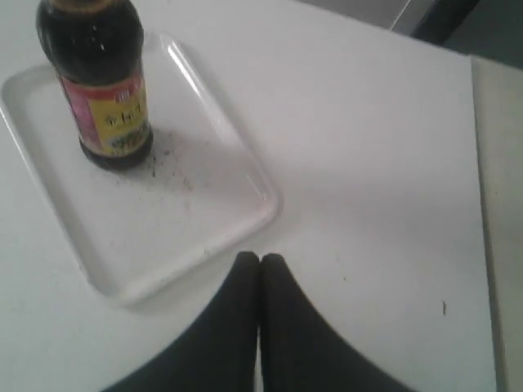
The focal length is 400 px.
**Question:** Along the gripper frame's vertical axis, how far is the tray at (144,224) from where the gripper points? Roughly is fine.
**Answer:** Down 0.10m.

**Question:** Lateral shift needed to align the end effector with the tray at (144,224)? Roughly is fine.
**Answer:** Left 0.11m.

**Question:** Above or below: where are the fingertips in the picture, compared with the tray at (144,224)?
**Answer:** Below.

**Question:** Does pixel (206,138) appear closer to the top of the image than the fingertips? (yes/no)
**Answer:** Yes.

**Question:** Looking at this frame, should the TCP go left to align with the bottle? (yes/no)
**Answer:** Yes.

